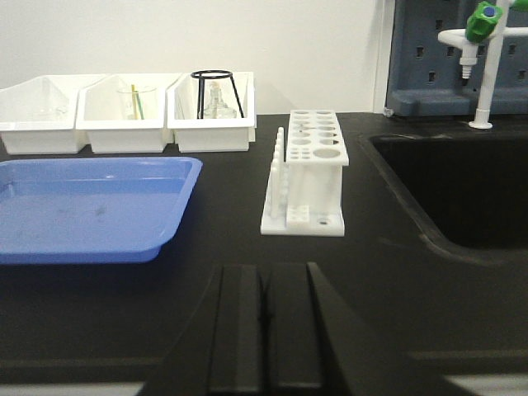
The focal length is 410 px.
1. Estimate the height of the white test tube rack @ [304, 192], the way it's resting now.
9.7 cm
